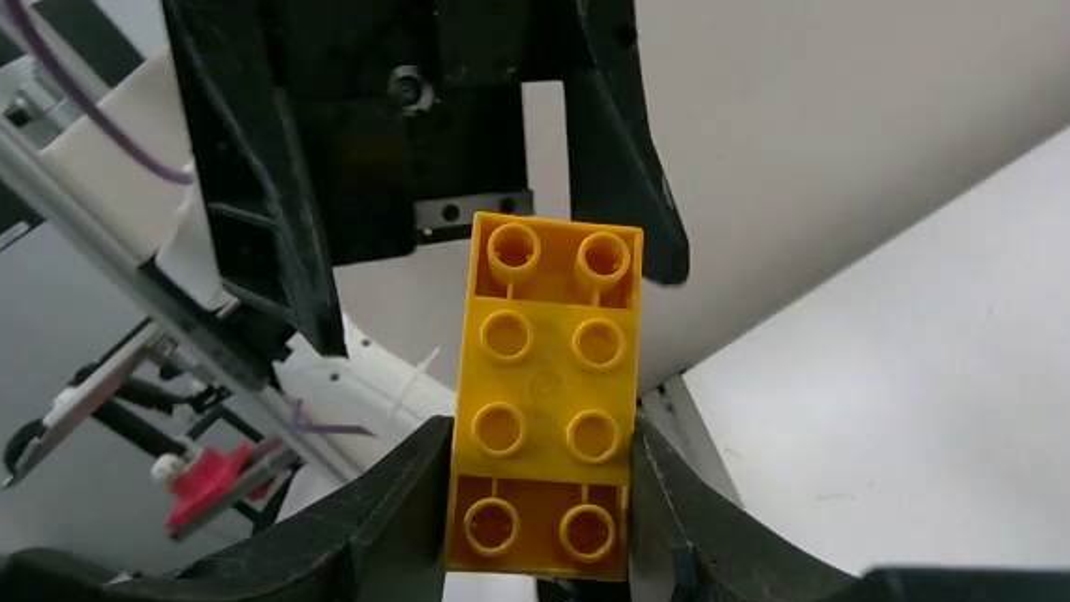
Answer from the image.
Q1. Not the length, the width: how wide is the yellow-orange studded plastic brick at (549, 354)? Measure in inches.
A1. roughly 1.2 inches

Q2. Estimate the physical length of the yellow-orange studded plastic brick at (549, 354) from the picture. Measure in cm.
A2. roughly 6.3 centimeters

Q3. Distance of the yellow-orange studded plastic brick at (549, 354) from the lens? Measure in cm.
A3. roughly 13.0 centimeters

